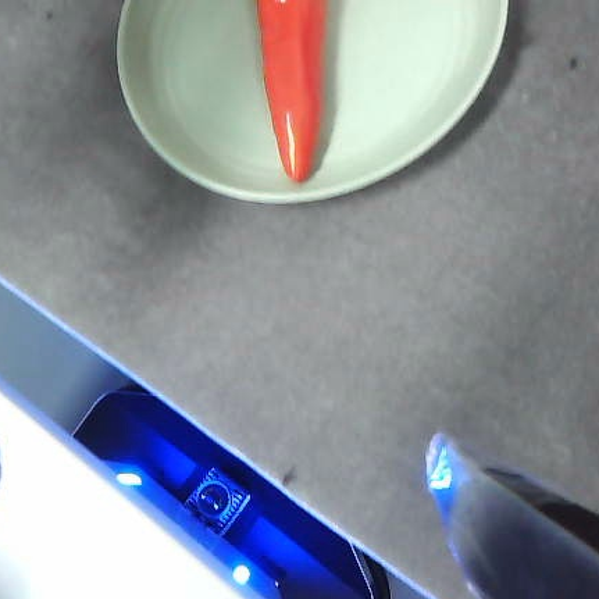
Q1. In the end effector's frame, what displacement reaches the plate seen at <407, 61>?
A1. 3.8 in to the right, 3.3 in up, 9.3 in forward

